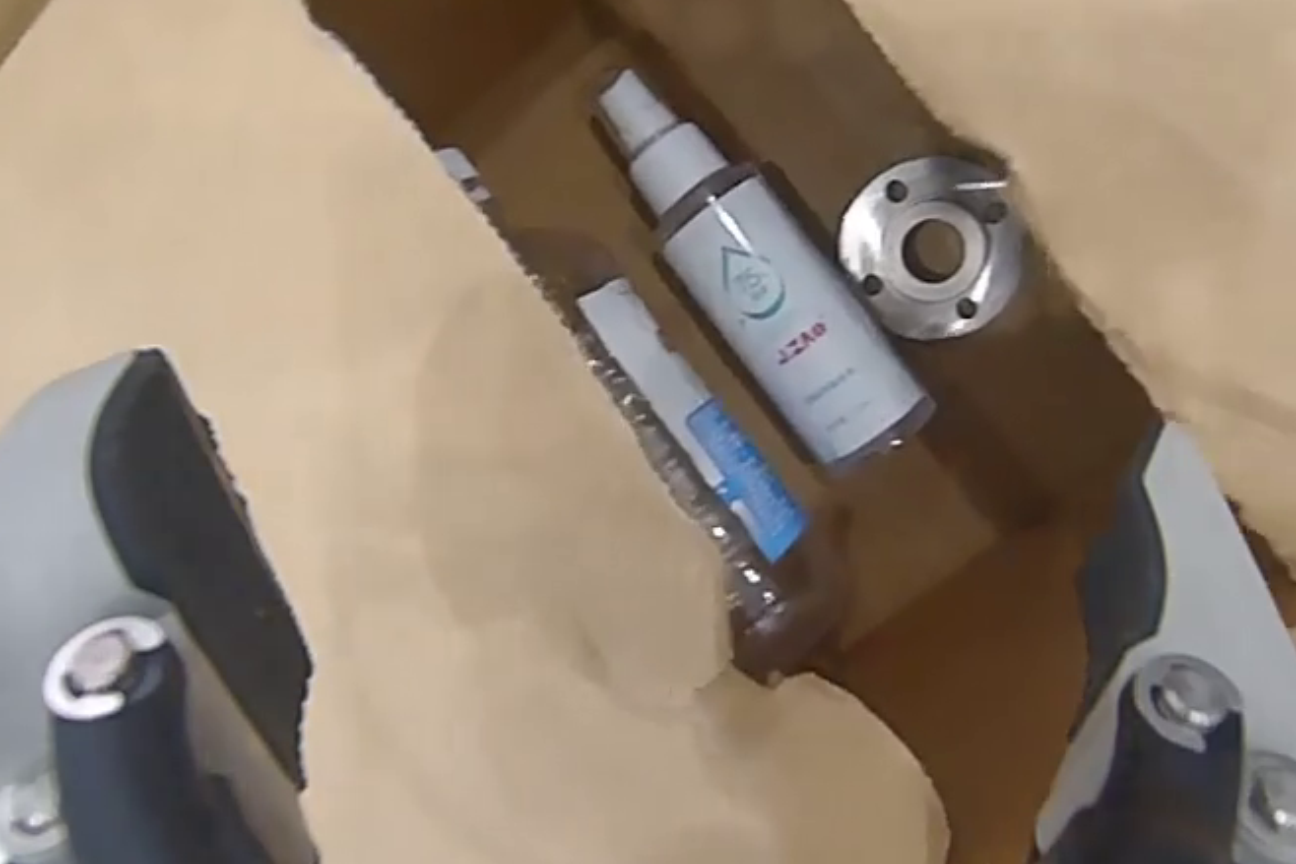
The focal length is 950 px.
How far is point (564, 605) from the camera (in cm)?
16.0
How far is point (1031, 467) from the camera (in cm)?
29.6
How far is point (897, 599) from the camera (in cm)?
31.0
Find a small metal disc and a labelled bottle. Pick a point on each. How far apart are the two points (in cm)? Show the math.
Small metal disc: at (926, 243), depth ~ 27.9 cm
Labelled bottle: at (751, 270), depth ~ 25.2 cm
Offset in the image plane ~ 5.6 cm
Depth offset = 27.9 - 25.2 = 2.7 cm
Distance = sqrt(offset in the image plane**2 + depth offset**2) = sqrt(5.6**2 + 2.7**2) = 6.2 cm
